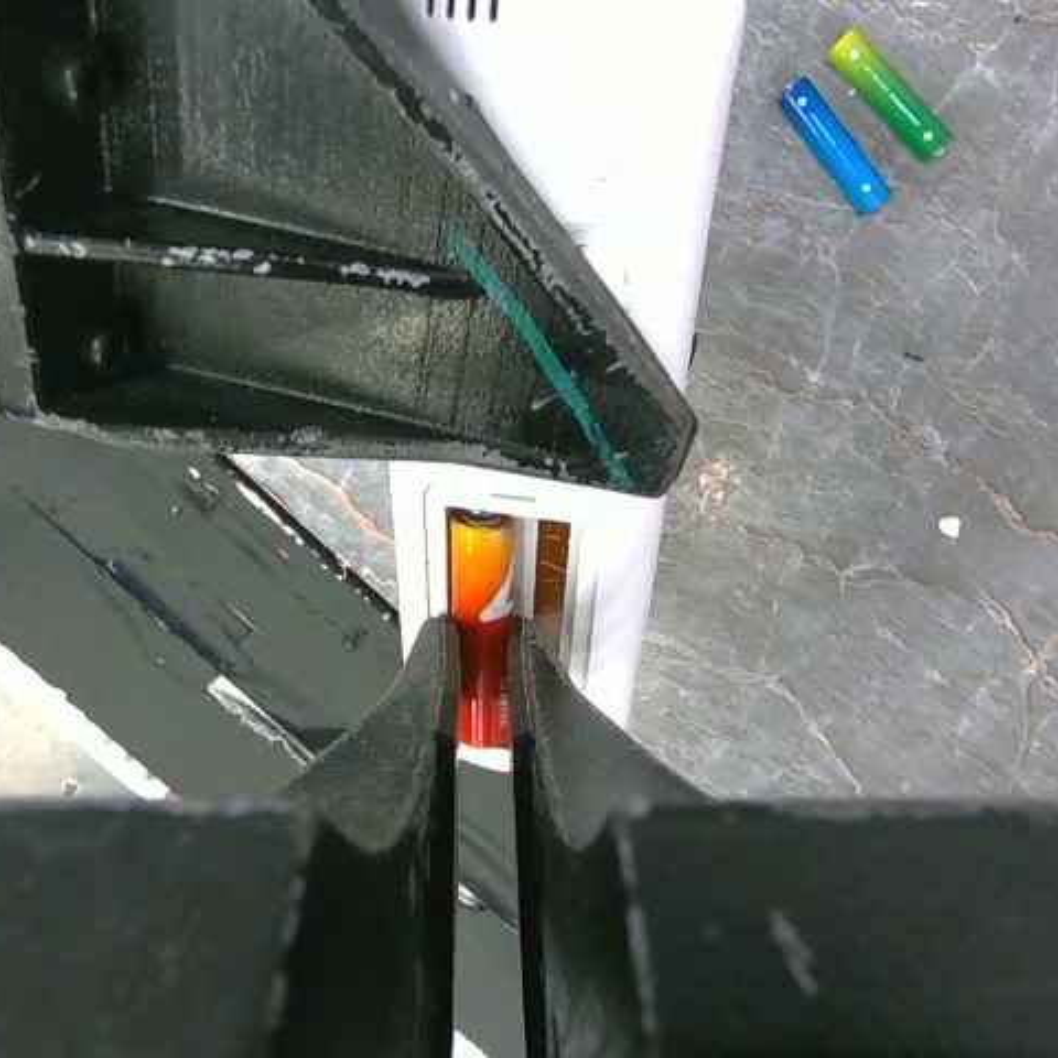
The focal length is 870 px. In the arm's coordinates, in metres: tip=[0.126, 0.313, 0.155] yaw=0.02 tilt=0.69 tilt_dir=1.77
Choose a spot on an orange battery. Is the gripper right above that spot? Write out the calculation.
Orange battery: pixel (481, 578)
Going straight down, the gripper lands at: (483, 635)
Error right in the picture ≈ 0.001 m
Error up in the picture ≈ 0.012 m
Picture right, in the arm's axes = (cos(yaw), sin(yaw)) = (cos(0.02), sin(0.02)) = (1.000, 0.020)
Picture up, in the arm's axes = (-sin(yaw), cos(yaw)) = (-0.020, 1.000)
Move = error right · picture right + error up · picture up = 0.001 · (1.000, 0.020) + 0.012 · (-0.020, 1.000) = (0.001, 0.012) m
New position = tip + move = (0.126, 0.313) + (0.001, 0.012) = (0.127, 0.325) m
Distance to move = √(0.001² + 0.012²) = 0.012 m
Lined up (within 0.02 m)? 0.012 < 0.02, so yes
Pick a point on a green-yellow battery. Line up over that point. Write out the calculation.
Green-yellow battery: pixel (893, 95)
Going straight down, the gripper lands at: (483, 635)
Error right in the picture ≈ 0.098 m
Error up in the picture ≈ 0.118 m
Picture right, in the arm's axes = (cos(yaw), sin(yaw)) = (cos(0.02), sin(0.02)) = (1.000, 0.020)
Picture up, in the arm's axes = (-sin(yaw), cos(yaw)) = (-0.020, 1.000)
Move = error right · picture right + error up · picture up = 0.098 · (1.000, 0.020) + 0.118 · (-0.020, 1.000) = (0.096, 0.120) m
New position = tip + move = (0.126, 0.313) + (0.096, 0.120) = (0.222, 0.433) m
Distance to move = √(0.096² + 0.120²) = 0.154 m
Lined up before the move (within 0.02 m)? 0.154 ≥ 0.02, so no
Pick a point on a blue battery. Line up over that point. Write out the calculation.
Blue battery: pixel (829, 144)
Going straight down, the gripper lands at: (483, 635)
Error right in the picture ≈ 0.082 m
Error up in the picture ≈ 0.105 m
Picture right, in the arm's axes = (cos(yaw), sin(yaw)) = (cos(0.02), sin(0.02)) = (1.000, 0.020)
Picture up, in the arm's axes = (-sin(yaw), cos(yaw)) = (-0.020, 1.000)
Move = error right · picture right + error up · picture up = 0.082 · (1.000, 0.020) + 0.105 · (-0.020, 1.000) = (0.080, 0.107) m
New position = tip + move = (0.126, 0.313) + (0.080, 0.107) = (0.206, 0.420) m
Distance to move = √(0.080² + 0.107²) = 0.134 m
Lined up before the move (within 0.02 m)? 0.134 ≥ 0.02, so no
